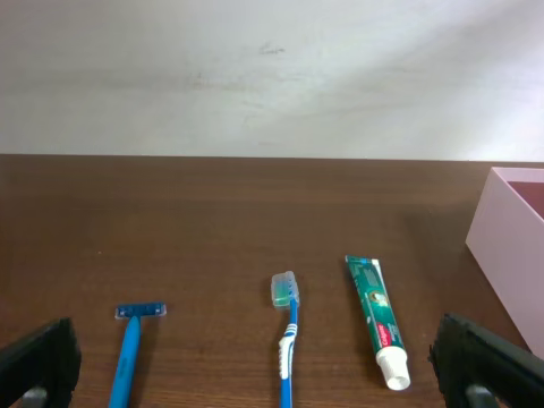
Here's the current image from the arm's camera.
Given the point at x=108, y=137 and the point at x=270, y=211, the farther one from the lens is the point at x=108, y=137.
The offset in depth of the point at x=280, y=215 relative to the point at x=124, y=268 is 8.9 centimetres.
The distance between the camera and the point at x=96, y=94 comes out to 59.5 centimetres.
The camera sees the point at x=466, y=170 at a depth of 58.2 centimetres.
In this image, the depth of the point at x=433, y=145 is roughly 61.0 centimetres.
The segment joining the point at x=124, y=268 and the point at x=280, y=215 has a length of 19.3 centimetres.
